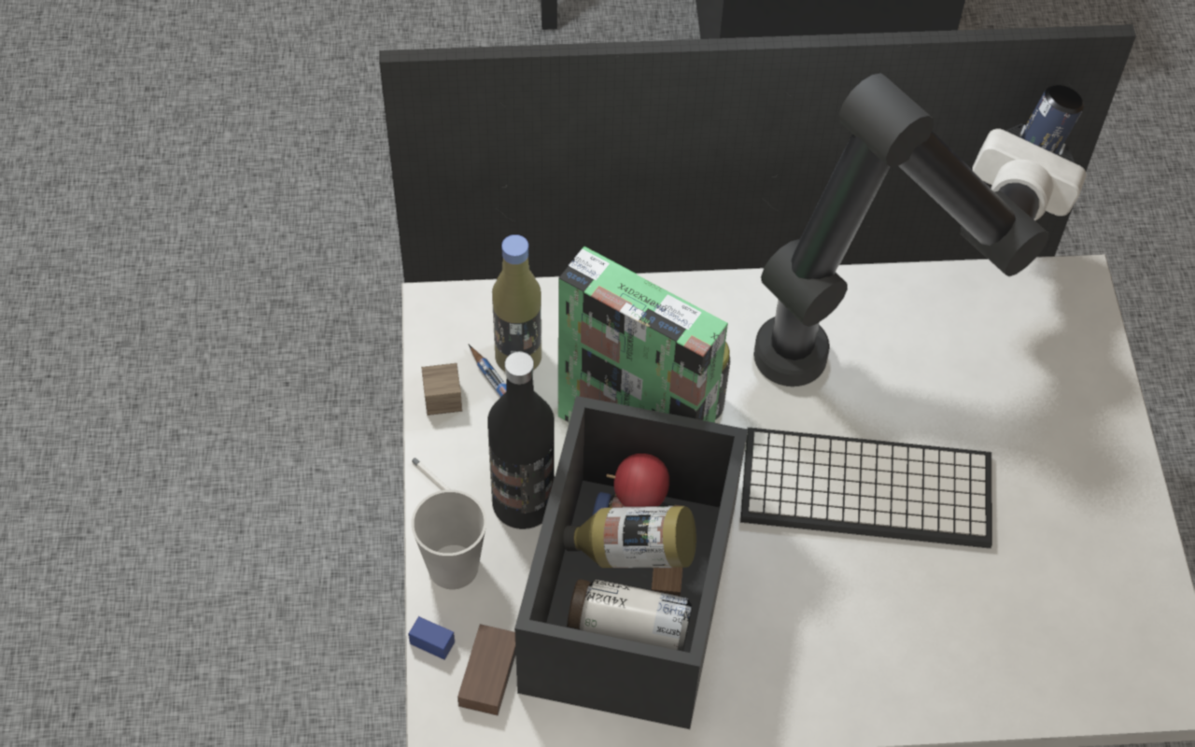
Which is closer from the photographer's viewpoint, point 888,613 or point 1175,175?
point 888,613

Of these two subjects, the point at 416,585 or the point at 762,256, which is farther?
the point at 762,256

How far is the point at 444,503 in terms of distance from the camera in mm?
2164

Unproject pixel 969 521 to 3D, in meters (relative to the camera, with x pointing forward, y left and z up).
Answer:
(2.248, -0.446, -0.177)

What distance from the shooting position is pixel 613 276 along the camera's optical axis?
6.865 ft

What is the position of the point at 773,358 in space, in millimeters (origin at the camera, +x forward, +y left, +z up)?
(2347, -220, 19)

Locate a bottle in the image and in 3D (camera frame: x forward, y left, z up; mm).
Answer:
(521, 448), at (2091, 85, -84)

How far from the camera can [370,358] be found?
3.225 m

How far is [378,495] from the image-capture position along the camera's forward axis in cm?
307.7

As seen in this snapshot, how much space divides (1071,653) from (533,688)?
24.57 inches

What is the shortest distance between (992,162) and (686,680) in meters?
0.793

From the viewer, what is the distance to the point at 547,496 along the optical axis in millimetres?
2208

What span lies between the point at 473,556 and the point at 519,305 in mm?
313

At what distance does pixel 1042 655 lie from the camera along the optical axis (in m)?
2.169

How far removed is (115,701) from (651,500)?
3.714 feet

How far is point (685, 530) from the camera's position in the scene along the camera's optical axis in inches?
83.45

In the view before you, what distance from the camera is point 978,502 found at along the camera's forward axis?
7.411 ft

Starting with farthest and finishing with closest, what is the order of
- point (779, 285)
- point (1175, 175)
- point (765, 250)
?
point (1175, 175) → point (765, 250) → point (779, 285)
